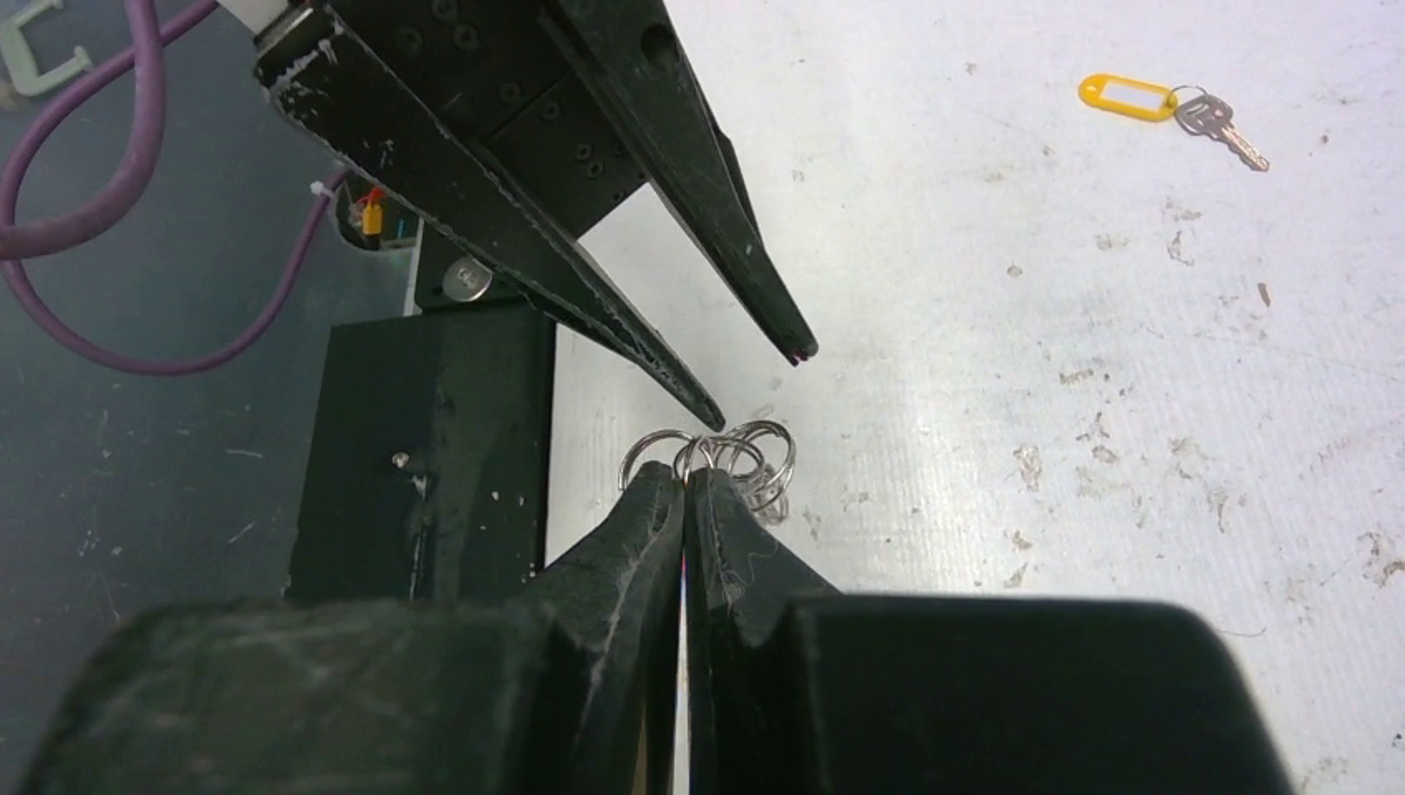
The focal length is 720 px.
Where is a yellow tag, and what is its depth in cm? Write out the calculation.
Position in the image: (1119, 95)
Opposite edges: (1079, 87), (1174, 108)
Span in the image = √((1174 − 1079)² + (108 − 87)²) = 97 px
Actual span ≈ 4.9 cm
Distance from the camera = focal length × actual span / span in the image = 720 × 4.9 / 97 = 36.4 cm
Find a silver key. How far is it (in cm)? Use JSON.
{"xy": [1202, 115], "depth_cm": 37.3}
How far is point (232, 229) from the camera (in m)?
0.467
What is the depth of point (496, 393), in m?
0.384
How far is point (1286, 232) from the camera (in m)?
0.340
